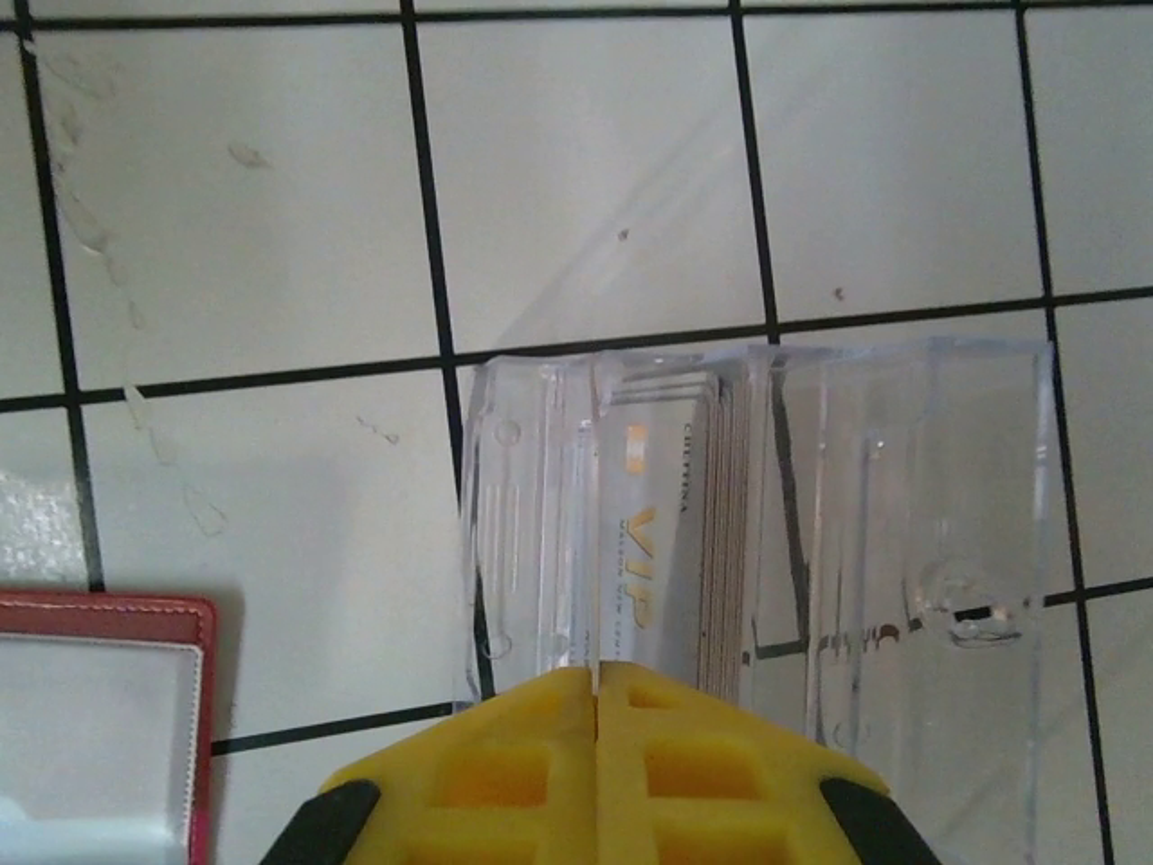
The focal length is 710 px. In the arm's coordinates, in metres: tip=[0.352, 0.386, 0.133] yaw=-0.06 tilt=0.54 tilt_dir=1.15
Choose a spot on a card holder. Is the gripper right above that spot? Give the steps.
Card holder: pixel (105, 674)
Where the gripper would land: (505, 576)
Gap right in the picture ≈ -0.105 m
Gap up in the picture ≈ -0.021 m
Picture right, in the arm's axes = (cos(yaw), sin(yaw)) = (cos(-0.06), sin(-0.06)) = (0.998, -0.060)
Picture up, in the arm's axes = (-sin(yaw), cos(yaw)) = (0.060, 0.998)
Move = gap right * picture right + gap up * picture up = -0.105 * (0.998, -0.060) + (-0.021) * (0.060, 0.998) = (-0.106, -0.015) m
Goal = tip + move = (0.352, 0.386) + (-0.106, -0.015) = (0.246, 0.371) m
Length of the move = sqrt((-0.106)^2 + (-0.015)^2) = 0.107 m
Lined up (within 0.02 m)? 0.107 >= 0.02, so no
